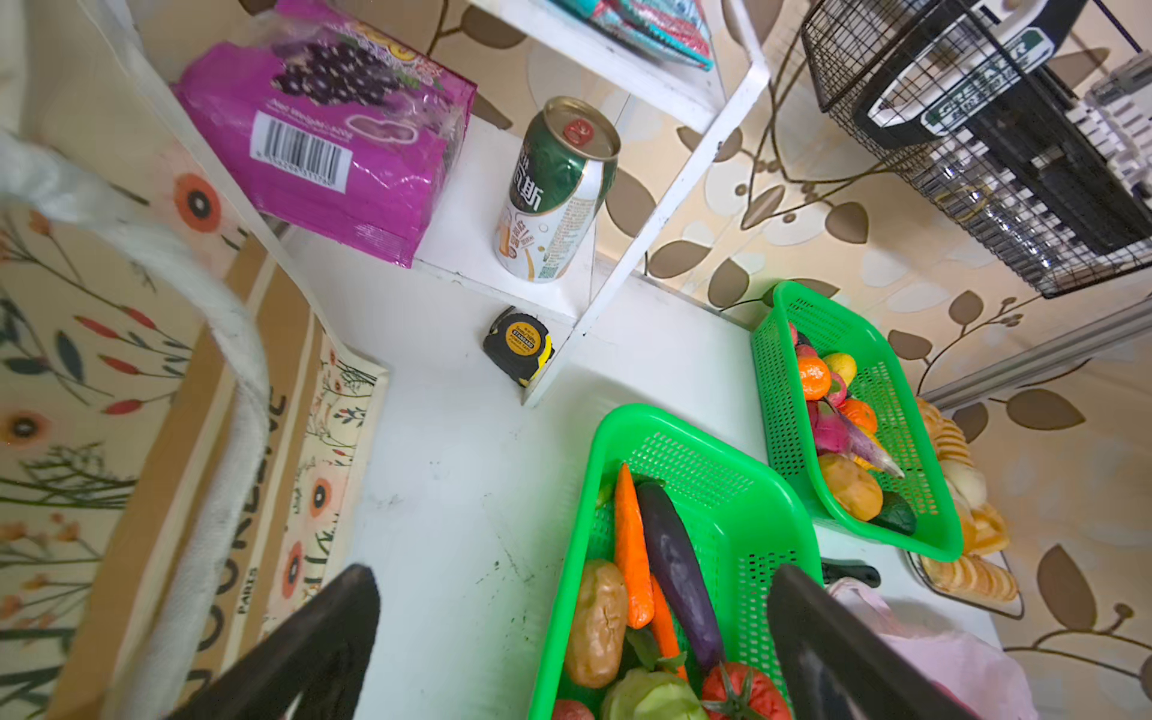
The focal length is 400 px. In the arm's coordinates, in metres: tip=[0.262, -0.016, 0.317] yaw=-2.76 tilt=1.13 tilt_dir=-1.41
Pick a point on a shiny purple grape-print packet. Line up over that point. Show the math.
Shiny purple grape-print packet: at (336, 143)
Spot straight below the gripper: (409, 645)
Gap right in the image ≈ -0.113 m
Gap up in the image ≈ 0.212 m
Image right, in the arm's axes = (cos(yaw), sin(yaw)) = (cos(-2.76), sin(-2.76)) = (-0.928, -0.372)
Image up, in the arm's axes = (-sin(yaw), cos(yaw)) = (0.372, -0.928)
Move = gap right × image right + gap up × image up = -0.113 × (-0.928, -0.372) + 0.212 × (0.372, -0.928) = (0.184, -0.155) m
Target = tip + move = (0.262, -0.016) + (0.184, -0.155) = (0.446, -0.171) m
Length of the move = √(0.184² + (-0.155)²) = 0.241 m
Lined up before moving (within 0.02 m)? 0.241 ≥ 0.02, so no
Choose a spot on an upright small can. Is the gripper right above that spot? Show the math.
Upright small can: at (555, 194)
Spot straight below the gripper: (409, 645)
Gap right in the image ≈ 0.013 m
Gap up in the image ≈ 0.220 m
Image right, in the arm's axes = (cos(yaw), sin(yaw)) = (cos(-2.76), sin(-2.76)) = (-0.928, -0.372)
Image up, in the arm's axes = (-sin(yaw), cos(yaw)) = (0.372, -0.928)
Move = gap right × image right + gap up × image up = 0.013 × (-0.928, -0.372) + 0.220 × (0.372, -0.928) = (0.070, -0.209) m
Target = tip + move = (0.262, -0.016) + (0.070, -0.209) = (0.332, -0.225) m
Length of the move = √(0.070² + (-0.209)²) = 0.220 m
Lined up (within 0.02 m)? 0.220 ≥ 0.02, so no
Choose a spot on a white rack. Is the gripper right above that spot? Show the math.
White rack: at (464, 212)
Spot straight below the gripper: (409, 645)
Gap right in the image ≈ -0.037 m (as if seen from straight overhead; perspective puts the point's pixel right of the landing spot)
Gap up in the image ≈ 0.281 m
Image right, in the arm's axes = (cos(yaw), sin(yaw)) = (cos(-2.76), sin(-2.76)) = (-0.928, -0.372)
Image up, in the arm's axes = (-sin(yaw), cos(yaw)) = (0.372, -0.928)
Move = gap right × image right + gap up × image up = -0.037 × (-0.928, -0.372) + 0.281 × (0.372, -0.928) = (0.139, -0.247) m
Target = tip + move = (0.262, -0.016) + (0.139, -0.247) = (0.401, -0.263) m
Length of the move = √(0.139² + (-0.247)²) = 0.283 m
Lined up (within 0.02 m)? 0.283 ≥ 0.02, so no
